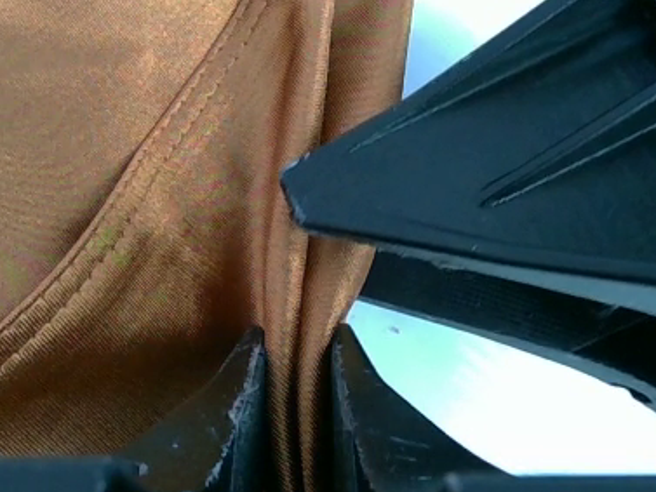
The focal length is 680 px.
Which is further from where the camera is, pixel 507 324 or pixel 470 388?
pixel 470 388

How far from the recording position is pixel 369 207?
123 millimetres

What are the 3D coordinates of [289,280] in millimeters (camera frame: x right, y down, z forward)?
(-8, 7, 140)

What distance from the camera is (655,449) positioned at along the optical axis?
21.8 cm

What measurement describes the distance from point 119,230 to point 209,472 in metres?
0.093

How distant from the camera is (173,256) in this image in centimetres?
15.9

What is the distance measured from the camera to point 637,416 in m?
0.217

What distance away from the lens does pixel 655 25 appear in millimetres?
126

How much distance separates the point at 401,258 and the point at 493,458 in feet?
0.215

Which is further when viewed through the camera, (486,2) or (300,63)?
(486,2)

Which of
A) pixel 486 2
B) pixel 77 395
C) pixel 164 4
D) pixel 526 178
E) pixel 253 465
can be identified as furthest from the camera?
pixel 486 2

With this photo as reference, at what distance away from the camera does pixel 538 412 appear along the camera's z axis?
0.646ft

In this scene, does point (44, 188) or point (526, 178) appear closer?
point (526, 178)

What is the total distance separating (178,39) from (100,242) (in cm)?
5.7

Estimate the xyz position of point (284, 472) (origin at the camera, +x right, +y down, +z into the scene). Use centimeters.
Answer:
(-0.8, 4.2, 12.5)

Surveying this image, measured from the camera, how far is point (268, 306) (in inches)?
5.68

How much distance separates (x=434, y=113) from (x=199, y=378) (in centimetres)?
7.8

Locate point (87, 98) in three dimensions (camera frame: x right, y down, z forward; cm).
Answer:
(-5.9, -3.7, 16.7)

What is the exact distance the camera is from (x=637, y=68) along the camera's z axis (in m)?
0.125

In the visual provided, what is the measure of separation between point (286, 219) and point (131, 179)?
4.0 cm

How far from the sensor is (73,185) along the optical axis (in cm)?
16.0

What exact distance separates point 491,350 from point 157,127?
108mm

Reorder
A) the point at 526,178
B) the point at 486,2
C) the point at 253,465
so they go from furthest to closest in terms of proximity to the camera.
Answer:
the point at 486,2 > the point at 526,178 > the point at 253,465
